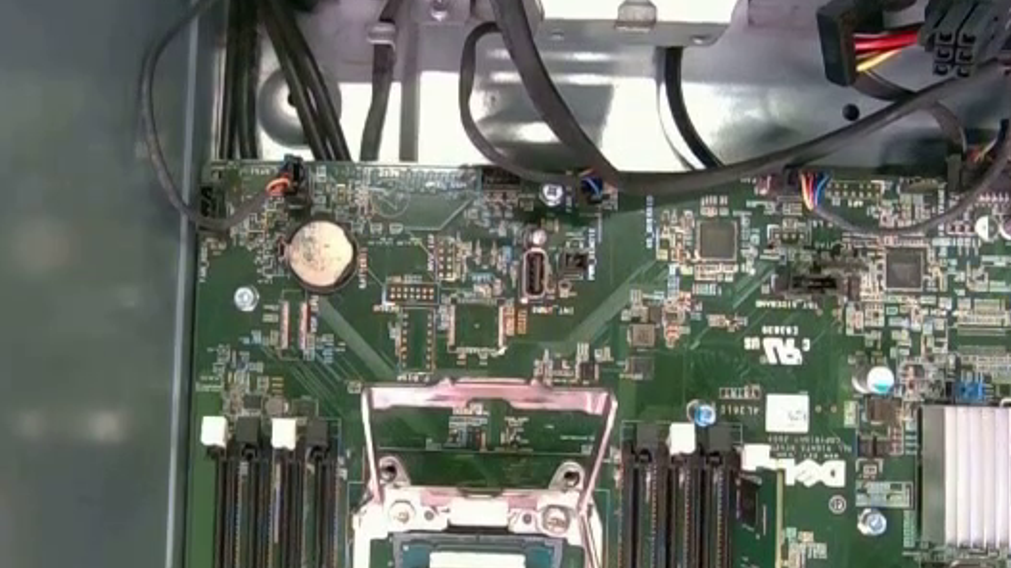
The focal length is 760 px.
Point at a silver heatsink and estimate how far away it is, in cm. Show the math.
Position in the image: (988, 459)
Edge pixels: (987, 407), (987, 547)
Size in pixels = 547 - 407 = 140 px
True size ≈ 4.1 cm
Depth = focal length × true size / size in pixels = 760 × 4.1 / 140 = 22.3 cm
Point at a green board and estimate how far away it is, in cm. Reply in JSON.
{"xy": [729, 302], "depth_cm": 23.5}
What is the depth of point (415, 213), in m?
0.238
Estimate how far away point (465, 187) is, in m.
0.238
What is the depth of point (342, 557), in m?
0.233
